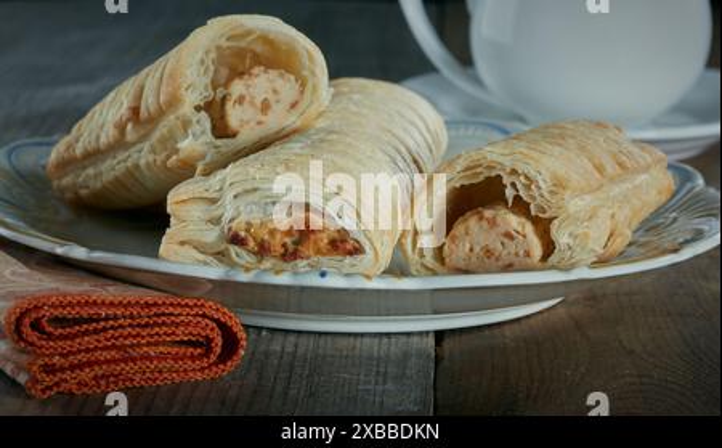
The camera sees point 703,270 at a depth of 81.6 centimetres.
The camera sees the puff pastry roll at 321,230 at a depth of 68.8 centimetres.
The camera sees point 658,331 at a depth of 74.5 centimetres.
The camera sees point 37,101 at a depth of 79.0 centimetres.
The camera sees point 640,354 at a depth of 72.1 centimetres.
